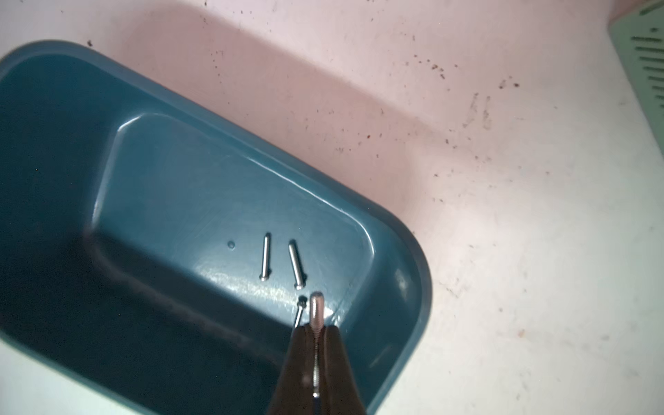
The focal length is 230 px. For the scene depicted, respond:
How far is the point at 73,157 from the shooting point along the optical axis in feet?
0.543

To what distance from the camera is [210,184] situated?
0.178 metres

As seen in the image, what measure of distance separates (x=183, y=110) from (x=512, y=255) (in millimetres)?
233

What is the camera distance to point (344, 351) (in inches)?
3.15

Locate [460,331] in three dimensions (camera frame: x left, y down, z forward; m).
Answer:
(-0.112, 0.095, 0.190)

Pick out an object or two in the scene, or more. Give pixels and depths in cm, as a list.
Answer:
- teal storage box [64,143]: 15.7 cm

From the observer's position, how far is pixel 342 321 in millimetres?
189

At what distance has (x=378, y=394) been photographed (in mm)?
125

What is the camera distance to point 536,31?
0.156 meters

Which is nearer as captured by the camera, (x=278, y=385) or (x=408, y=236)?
(x=278, y=385)

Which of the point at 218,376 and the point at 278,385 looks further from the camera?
the point at 218,376

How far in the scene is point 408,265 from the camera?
119mm

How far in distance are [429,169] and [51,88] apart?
9.36 inches

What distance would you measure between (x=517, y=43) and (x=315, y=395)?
22.2 cm

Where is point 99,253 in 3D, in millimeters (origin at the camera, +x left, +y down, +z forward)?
(185, 35, 191)

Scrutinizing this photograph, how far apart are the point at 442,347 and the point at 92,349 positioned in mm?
252

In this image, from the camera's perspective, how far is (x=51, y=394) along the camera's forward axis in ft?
0.726

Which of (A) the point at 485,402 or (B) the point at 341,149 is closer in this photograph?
(B) the point at 341,149
